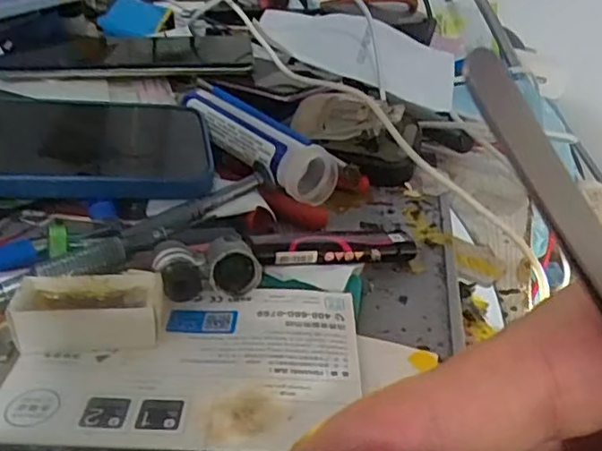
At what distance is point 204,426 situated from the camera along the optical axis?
0.603ft

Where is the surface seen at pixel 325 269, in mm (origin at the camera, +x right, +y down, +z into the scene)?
(11, 19, 267)

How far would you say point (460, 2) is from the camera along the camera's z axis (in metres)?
0.727

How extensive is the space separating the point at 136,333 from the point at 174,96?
0.214 m

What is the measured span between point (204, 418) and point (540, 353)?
0.113m

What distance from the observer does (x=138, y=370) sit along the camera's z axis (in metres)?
0.205

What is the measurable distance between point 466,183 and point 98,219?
0.758 ft

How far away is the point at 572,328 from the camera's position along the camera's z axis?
108 millimetres

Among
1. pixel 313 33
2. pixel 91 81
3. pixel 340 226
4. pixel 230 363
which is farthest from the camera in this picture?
pixel 313 33

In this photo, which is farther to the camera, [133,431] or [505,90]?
[505,90]

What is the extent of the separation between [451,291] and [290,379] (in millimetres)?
105

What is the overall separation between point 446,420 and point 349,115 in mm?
277

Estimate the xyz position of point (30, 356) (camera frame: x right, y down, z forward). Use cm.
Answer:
(-9.1, 4.4, 20.7)

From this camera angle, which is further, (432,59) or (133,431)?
(432,59)

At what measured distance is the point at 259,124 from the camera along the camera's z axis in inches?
13.53

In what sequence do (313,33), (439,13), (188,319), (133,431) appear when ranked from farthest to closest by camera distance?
(439,13)
(313,33)
(188,319)
(133,431)

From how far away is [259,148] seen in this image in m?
0.332

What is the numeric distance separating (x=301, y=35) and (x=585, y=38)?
2.077 ft

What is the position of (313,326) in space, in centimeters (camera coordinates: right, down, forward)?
(0.4, 3.7, 22.7)

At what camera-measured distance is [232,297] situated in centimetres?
23.9

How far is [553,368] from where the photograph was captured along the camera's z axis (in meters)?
0.105

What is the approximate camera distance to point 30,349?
0.207 meters

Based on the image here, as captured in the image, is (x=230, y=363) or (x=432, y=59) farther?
(x=432, y=59)
